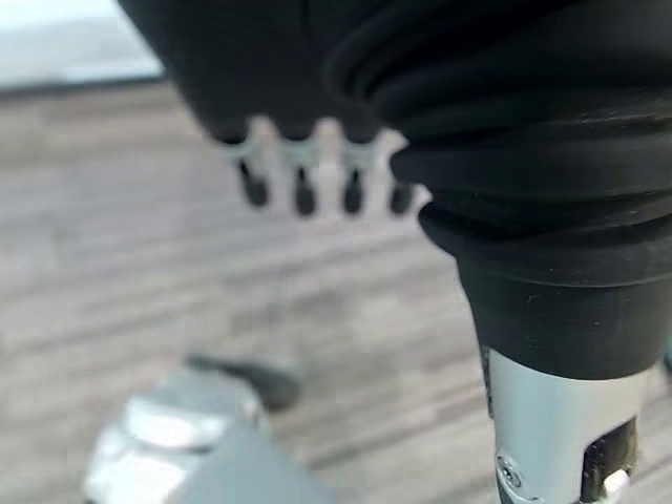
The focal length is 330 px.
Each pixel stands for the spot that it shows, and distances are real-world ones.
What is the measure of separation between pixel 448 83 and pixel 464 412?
0.574m

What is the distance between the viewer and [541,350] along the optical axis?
0.090m

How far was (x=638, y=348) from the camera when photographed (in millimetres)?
90

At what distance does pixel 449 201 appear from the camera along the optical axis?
85 millimetres

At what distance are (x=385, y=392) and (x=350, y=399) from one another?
0.195 feet

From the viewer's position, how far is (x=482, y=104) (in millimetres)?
63

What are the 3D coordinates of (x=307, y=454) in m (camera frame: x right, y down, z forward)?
(-0.053, 0.266, 0.478)

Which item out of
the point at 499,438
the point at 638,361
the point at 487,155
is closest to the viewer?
the point at 487,155

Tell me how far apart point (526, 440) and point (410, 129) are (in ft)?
0.336

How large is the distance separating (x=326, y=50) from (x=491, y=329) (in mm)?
97

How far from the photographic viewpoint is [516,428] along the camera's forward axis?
10.7 cm

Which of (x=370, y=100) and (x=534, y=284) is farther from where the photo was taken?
(x=370, y=100)

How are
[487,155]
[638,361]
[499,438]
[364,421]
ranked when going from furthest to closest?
[364,421] → [499,438] → [638,361] → [487,155]

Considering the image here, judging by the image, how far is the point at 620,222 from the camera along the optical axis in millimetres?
67

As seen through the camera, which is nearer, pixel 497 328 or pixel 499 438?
pixel 497 328

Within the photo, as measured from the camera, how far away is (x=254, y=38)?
9.7cm

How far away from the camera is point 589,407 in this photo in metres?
0.092

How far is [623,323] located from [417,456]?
1.664 feet

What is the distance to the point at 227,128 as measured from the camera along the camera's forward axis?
15.1 centimetres

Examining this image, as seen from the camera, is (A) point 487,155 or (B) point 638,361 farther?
(B) point 638,361

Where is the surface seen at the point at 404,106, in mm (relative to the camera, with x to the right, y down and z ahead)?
(14, -37, 74)

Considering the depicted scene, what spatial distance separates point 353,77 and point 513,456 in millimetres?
135

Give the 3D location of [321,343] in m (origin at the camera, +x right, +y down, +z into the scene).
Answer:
(-0.035, 0.119, 0.533)
